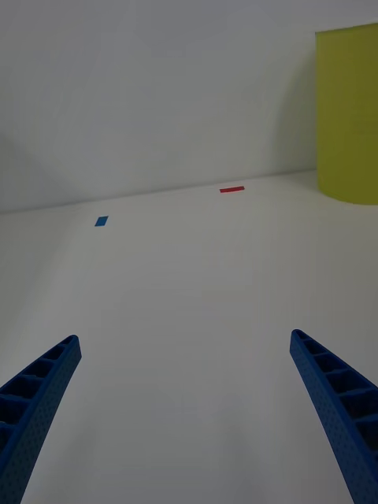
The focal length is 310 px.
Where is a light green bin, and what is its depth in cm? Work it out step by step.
Location: (351, 118)
Edges: (346, 28), (346, 201)
Apparent size = 201 - 28 = 173 px
Real size ≈ 22.4 cm
Distance from the camera = focal length · real size / apparent size = 310 · 22.4 / 173 = 40.1 cm
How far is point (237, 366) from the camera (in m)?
0.264
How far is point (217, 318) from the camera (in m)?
0.316
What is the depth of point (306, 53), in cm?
50.3
